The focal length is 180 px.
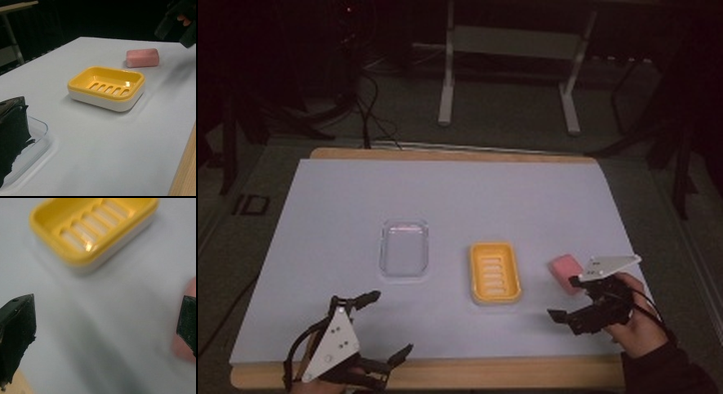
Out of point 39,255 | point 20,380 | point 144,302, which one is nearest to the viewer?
point 20,380

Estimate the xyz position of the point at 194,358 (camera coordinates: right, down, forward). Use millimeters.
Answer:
(87, 56, 164)

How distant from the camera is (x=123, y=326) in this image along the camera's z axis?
0.177 meters

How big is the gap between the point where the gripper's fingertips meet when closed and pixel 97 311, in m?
0.071

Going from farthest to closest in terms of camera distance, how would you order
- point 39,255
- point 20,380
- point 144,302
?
point 39,255
point 144,302
point 20,380

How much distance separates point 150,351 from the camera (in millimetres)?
168

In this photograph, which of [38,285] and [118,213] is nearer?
[38,285]

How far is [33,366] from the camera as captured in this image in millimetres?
163

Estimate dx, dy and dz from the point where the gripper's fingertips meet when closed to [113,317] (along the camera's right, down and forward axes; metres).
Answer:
(0.012, 0.015, 0.067)

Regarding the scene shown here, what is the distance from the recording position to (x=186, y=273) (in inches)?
7.79

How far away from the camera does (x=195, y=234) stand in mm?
217

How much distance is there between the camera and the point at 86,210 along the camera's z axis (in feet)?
0.712

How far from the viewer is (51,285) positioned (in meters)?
0.195

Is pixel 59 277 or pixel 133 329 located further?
pixel 59 277

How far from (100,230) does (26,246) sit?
0.093 m

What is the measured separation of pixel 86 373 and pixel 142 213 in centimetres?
16.6

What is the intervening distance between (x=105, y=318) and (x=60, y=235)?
11.0 cm

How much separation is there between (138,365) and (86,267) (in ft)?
0.342

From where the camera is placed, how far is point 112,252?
0.186 meters

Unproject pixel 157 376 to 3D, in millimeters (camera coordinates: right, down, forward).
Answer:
(52, 71, 160)

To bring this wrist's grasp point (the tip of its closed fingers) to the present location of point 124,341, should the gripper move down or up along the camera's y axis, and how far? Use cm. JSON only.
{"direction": "down", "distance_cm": 3.7}

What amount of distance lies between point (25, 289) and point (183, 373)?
6.93 inches

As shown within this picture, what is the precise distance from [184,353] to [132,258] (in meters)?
0.111

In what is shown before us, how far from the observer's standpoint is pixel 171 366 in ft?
0.534

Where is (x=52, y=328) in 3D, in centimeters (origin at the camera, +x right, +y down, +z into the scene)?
(-4.6, 3.3, 17.7)

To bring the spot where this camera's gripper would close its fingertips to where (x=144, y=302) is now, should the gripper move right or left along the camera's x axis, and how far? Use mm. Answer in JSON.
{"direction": "right", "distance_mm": 45}
